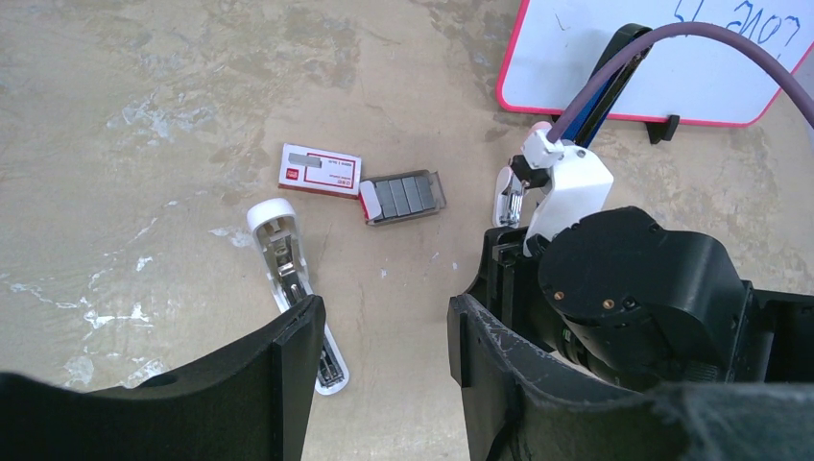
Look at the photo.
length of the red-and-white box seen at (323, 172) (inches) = 3
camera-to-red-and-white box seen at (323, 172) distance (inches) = 14
